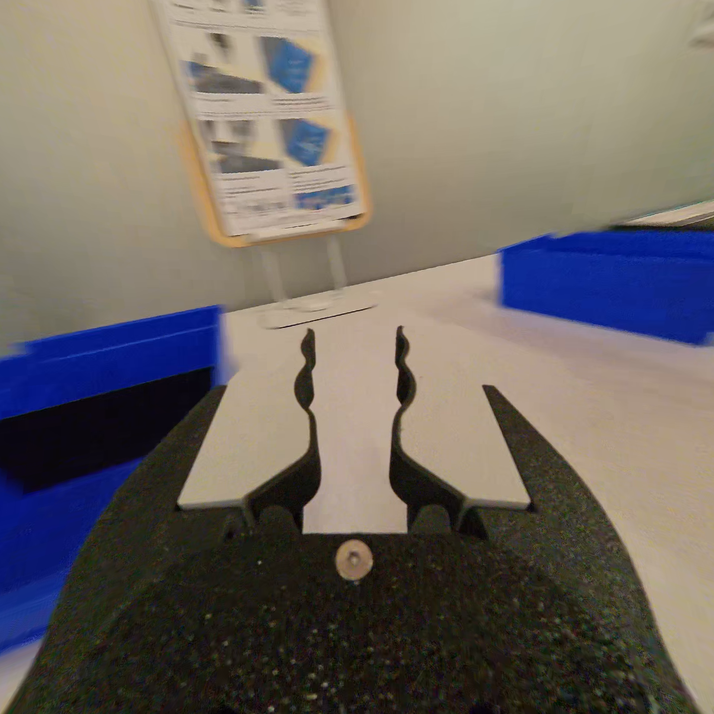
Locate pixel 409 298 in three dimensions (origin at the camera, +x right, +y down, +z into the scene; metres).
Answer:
(0.112, -0.126, 0.643)

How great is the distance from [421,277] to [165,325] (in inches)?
23.83

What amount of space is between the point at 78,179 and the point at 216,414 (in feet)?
2.33

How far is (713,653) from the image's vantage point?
0.463 ft

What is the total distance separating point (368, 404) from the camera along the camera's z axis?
1.101 feet

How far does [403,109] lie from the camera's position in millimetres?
687

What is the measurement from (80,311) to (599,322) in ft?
3.00

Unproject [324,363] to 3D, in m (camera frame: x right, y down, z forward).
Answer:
(-0.048, 0.009, 0.433)

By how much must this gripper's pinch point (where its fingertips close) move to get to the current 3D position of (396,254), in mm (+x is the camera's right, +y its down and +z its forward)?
(108, -271, 678)

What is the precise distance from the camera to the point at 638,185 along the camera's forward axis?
1103 millimetres

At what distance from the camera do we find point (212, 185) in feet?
1.81

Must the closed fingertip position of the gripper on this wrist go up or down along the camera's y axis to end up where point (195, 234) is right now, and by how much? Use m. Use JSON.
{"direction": "up", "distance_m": 0.245}

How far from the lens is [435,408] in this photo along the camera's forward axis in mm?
86

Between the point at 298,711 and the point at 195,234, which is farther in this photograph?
the point at 195,234

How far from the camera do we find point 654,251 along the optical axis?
0.49 metres

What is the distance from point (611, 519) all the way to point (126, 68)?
2.808 feet

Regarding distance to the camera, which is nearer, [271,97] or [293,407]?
[293,407]

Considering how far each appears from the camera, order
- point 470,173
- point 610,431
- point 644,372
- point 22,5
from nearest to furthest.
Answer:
point 610,431
point 644,372
point 22,5
point 470,173

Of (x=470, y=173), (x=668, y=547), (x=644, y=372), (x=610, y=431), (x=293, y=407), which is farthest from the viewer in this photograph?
(x=470, y=173)

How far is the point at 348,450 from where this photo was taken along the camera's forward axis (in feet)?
0.91

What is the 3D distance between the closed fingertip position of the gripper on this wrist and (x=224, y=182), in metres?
0.57

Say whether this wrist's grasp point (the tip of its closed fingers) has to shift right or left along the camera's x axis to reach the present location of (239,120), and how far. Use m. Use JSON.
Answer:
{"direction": "left", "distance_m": 0.213}

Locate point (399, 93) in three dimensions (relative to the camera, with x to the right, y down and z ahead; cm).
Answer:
(9.6, -59.0, 67.2)

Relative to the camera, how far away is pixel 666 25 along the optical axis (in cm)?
88.8

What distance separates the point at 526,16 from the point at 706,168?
3.750 feet

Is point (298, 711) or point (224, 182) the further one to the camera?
point (224, 182)

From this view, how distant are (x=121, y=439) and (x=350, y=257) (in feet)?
2.08
